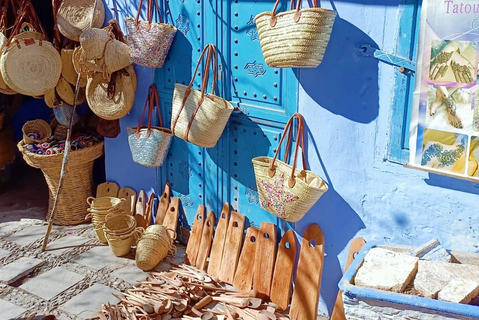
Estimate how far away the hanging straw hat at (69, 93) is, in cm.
516.8
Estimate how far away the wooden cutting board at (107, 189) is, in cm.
529.7
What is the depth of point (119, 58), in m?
4.461
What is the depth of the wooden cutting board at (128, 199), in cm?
510.9
